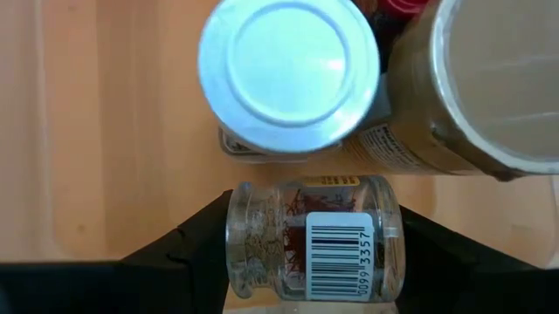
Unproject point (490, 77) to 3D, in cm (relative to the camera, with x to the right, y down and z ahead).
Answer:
(5.4, -2.1, 7.3)

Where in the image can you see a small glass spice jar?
(315,249)

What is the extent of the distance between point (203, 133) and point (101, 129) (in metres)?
0.06

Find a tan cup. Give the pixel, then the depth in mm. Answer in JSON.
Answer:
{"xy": [489, 87], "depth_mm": 72}

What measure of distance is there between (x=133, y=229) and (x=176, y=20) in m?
0.13

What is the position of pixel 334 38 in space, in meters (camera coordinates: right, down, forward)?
(0.014, -0.030, 0.072)

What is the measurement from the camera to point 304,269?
8.8 cm

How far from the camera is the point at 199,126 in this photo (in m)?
0.18

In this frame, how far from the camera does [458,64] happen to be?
0.236ft

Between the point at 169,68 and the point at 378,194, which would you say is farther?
the point at 169,68

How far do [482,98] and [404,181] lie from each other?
0.12 metres

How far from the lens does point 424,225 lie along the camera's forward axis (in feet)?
0.26

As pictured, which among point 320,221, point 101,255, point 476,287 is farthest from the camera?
point 101,255

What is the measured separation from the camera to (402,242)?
7.7 cm

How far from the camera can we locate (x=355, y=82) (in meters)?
0.07

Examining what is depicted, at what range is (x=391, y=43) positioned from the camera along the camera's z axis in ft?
0.34

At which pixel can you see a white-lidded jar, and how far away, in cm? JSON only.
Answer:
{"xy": [288, 74], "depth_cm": 7.1}

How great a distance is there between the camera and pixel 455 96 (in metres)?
0.07

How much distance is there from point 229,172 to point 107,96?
88 mm

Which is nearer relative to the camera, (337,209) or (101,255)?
(337,209)
